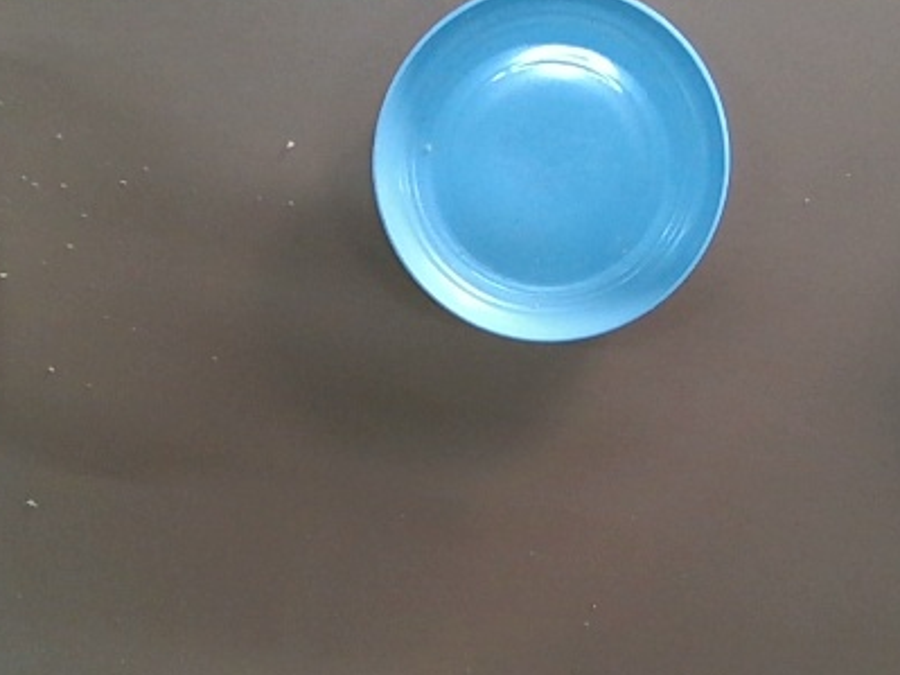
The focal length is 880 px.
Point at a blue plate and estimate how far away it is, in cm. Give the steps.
Position in the image: (553, 159)
Opposite edges: (375, 160), (727, 160)
Size in pixels = 727 − 375 = 352 px
True size ≈ 19.6 cm
Depth = focal length × true size ÷ size in pixels = 880 × 19.6 ÷ 352 = 49.0 cm
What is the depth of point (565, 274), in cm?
52.5
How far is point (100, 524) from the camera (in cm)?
59.6
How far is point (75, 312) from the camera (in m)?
0.544
